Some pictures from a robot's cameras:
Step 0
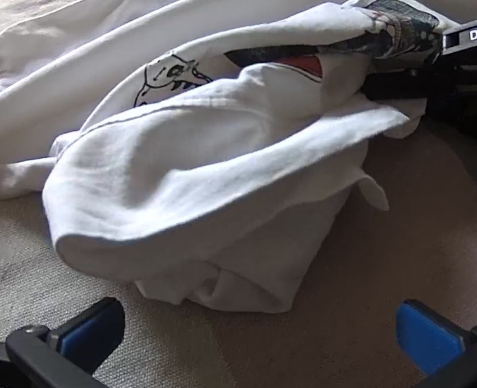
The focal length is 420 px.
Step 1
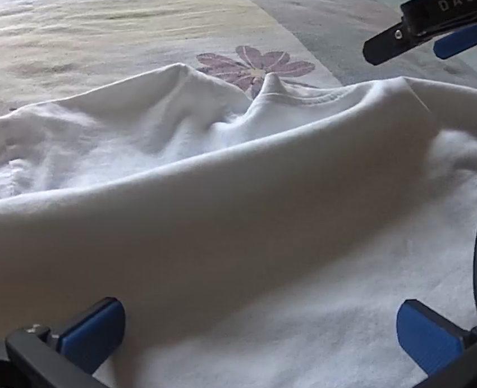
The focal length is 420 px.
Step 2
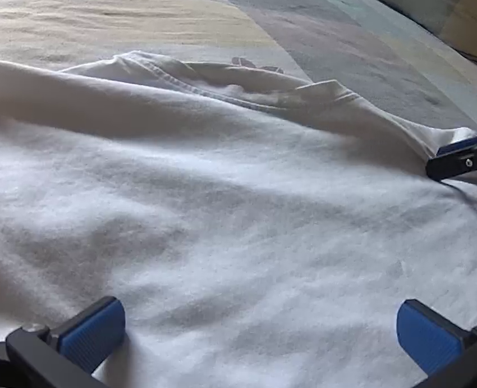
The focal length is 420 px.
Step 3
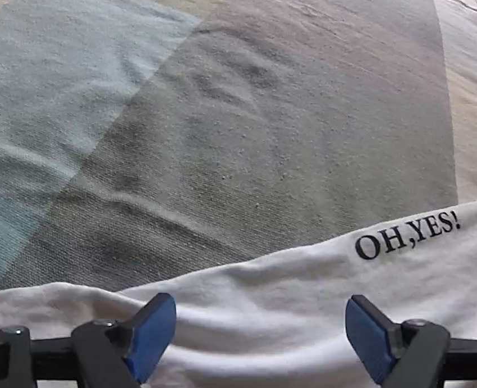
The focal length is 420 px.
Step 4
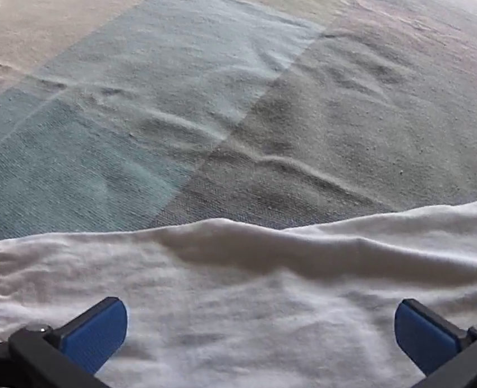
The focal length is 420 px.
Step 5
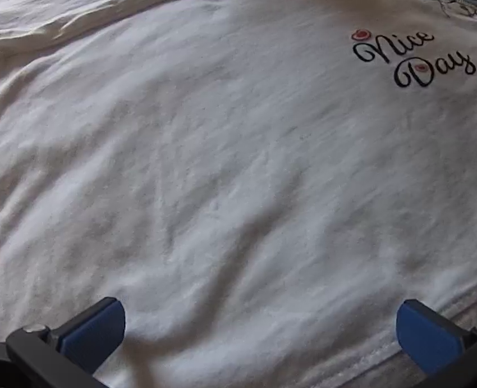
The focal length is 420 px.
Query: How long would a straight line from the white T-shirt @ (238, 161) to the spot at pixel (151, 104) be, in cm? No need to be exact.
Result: 6cm
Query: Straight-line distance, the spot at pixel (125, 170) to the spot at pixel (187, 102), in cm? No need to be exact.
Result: 5cm
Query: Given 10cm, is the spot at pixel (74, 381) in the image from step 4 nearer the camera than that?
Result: Yes
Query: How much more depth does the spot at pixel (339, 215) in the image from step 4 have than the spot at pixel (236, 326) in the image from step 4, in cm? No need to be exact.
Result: 4cm
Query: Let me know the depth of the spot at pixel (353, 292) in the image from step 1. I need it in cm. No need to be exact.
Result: 18cm
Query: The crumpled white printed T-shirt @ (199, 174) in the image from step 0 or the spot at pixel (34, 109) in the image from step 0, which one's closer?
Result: The crumpled white printed T-shirt @ (199, 174) in the image from step 0
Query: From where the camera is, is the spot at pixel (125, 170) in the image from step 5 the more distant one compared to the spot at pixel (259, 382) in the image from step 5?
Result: Yes
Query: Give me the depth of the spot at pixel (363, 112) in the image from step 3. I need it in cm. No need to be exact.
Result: 32cm
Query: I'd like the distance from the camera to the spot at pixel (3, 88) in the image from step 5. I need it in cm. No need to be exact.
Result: 23cm
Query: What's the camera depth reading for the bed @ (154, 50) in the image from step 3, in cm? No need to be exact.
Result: 31cm
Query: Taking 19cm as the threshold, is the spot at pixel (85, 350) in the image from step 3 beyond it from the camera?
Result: No
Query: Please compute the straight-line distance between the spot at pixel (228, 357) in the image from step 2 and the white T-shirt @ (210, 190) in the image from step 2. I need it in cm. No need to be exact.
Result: 9cm
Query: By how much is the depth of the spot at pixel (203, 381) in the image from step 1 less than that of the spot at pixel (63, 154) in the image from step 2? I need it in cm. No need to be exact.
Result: 6cm
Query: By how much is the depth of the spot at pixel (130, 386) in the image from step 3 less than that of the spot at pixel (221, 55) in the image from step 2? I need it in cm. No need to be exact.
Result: 28cm
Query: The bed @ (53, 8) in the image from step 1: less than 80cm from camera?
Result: Yes
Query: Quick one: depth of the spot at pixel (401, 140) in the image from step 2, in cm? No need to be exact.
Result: 31cm
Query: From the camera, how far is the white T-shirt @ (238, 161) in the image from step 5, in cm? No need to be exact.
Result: 19cm
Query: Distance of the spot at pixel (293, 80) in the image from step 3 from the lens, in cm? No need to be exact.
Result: 33cm
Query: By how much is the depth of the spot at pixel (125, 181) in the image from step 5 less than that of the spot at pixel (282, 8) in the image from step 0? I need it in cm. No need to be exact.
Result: 7cm
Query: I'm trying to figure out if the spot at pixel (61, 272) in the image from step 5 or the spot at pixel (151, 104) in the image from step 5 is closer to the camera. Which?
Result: The spot at pixel (61, 272) in the image from step 5
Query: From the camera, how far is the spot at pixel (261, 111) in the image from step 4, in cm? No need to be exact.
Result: 27cm
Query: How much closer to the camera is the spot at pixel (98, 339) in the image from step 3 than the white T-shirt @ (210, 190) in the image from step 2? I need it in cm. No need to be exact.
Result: 13cm
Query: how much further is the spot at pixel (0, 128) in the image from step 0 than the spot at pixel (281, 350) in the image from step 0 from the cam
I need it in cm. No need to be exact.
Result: 4cm
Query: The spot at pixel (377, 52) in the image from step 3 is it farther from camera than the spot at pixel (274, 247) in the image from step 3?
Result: Yes
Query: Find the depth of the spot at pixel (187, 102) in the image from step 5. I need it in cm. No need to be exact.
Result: 22cm
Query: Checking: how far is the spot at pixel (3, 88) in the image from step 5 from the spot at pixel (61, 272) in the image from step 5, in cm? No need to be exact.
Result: 14cm
